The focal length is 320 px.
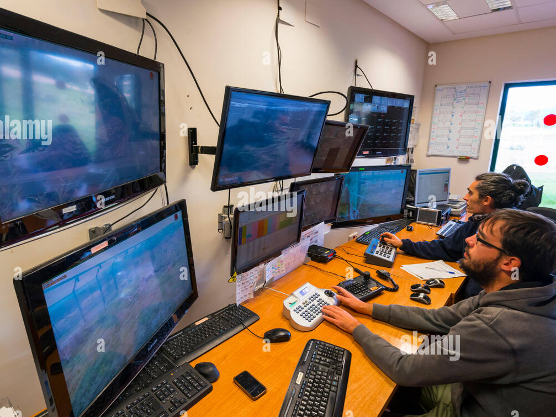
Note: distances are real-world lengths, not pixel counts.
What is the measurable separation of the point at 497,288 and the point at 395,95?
2.07 metres

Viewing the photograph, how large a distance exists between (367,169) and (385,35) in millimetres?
1833

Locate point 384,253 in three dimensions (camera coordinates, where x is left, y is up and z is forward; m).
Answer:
(-0.75, -0.32, 2.27)

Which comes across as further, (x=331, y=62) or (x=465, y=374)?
(x=331, y=62)

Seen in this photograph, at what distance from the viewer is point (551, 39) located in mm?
3810

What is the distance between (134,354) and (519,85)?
5.12 m

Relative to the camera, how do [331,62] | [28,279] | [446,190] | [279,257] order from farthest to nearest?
1. [446,190]
2. [331,62]
3. [279,257]
4. [28,279]

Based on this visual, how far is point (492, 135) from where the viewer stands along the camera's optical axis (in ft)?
14.1

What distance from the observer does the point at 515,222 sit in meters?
1.27

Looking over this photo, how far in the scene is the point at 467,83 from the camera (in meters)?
4.32

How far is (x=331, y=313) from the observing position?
4.95 ft

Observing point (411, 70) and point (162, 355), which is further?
point (411, 70)

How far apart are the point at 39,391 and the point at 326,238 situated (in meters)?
2.07

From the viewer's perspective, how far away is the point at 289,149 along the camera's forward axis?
1585 mm

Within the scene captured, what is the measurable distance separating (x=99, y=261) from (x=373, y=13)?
3.30 m

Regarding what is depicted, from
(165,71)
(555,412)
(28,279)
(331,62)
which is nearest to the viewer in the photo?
(28,279)

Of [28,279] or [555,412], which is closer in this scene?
[28,279]

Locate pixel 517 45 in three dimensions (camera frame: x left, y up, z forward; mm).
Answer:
(-2806, 1901, 3989)

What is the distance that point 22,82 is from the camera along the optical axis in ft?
2.16

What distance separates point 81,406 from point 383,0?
3.49 meters

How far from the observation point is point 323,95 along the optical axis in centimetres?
258

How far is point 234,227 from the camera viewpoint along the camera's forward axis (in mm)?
1348

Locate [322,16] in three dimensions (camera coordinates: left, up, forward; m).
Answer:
(-0.32, 1.39, 2.44)
